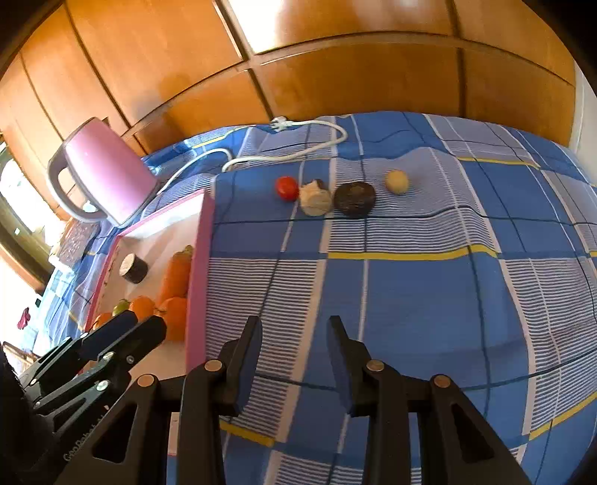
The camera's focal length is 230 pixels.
Input: How distant is the beige chunk @ [315, 202] from the small yellow fruit @ [397, 181]? (in inches)
Output: 3.4 in
Input: Estimate depth: the red tomato @ [286, 188]. (in inches)
Output: 9.6 in
Input: Quick one: depth of the beige chunk @ [315, 202]? (in inches)
Output: 8.6 in
Input: Which of the pink electric kettle @ [108, 175] and the tray @ [200, 261] is the camera farther from?
Output: the pink electric kettle
Input: Taking depth into account, what's the distance between the pink electric kettle @ [108, 175] and the surface at [227, 87]? (in inches)
Output: 11.2 in
Input: I'm trying to tell which is farther from the camera, the surface at [284, 190] or the dark round fruit @ [355, 199].
Output: the surface at [284, 190]
Input: Depth estimate for the small yellow fruit @ [397, 181], please. (in inches)
Output: 8.0 in
Input: Give an estimate of the distance between the red tomato @ [286, 188] and the dark round fruit @ [355, 199]. (in inches)
Output: 3.2 in
